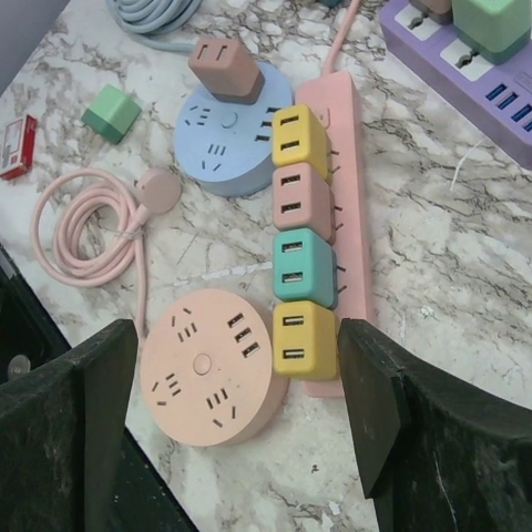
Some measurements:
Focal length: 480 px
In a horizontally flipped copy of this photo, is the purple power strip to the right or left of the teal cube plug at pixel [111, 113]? left
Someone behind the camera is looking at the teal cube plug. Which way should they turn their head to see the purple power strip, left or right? right
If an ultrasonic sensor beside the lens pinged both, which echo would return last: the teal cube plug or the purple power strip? the teal cube plug
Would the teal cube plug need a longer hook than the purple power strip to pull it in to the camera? yes
